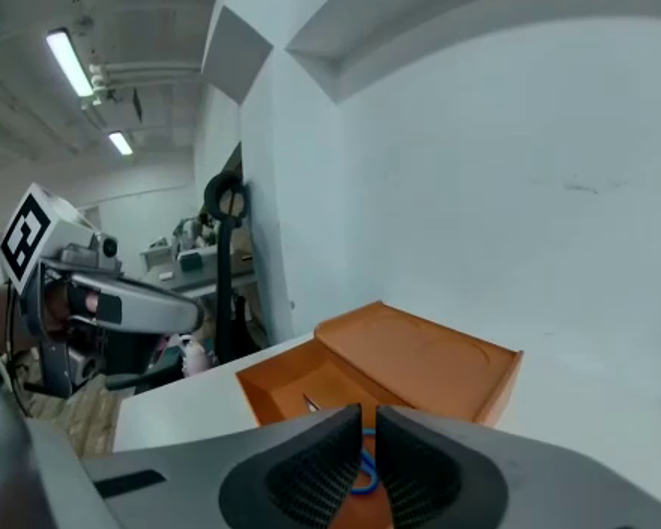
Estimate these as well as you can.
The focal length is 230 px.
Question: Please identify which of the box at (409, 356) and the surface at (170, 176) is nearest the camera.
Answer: The box at (409, 356)

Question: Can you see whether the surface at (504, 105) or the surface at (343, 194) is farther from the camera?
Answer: The surface at (343, 194)

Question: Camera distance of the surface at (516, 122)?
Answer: 29 centimeters

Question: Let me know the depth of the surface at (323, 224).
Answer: 71 centimeters

